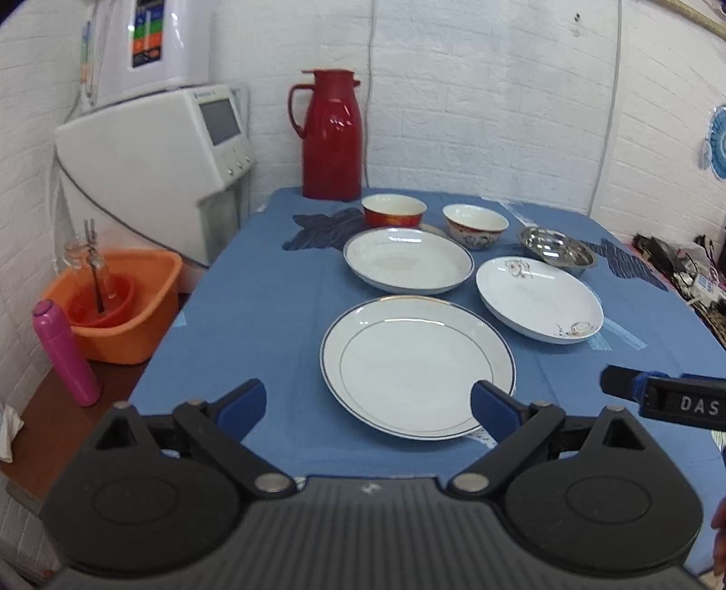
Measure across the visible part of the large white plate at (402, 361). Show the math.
Actual span ≈ 17.4 cm
Edges: (320, 356), (515, 379)
Apparent span = √((515 - 320)² + (379 - 356)²) = 196 px
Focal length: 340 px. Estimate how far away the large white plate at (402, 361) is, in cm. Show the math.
Distance = focal length · actual span / apparent span = 340 · 17.4 / 196 = 30.2 cm
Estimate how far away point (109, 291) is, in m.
0.524
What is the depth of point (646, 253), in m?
0.803
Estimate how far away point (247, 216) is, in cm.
83.1
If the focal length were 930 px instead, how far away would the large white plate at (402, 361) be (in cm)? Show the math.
Distance = focal length · actual span / apparent span = 930 · 17.4 / 196 = 82.6 cm
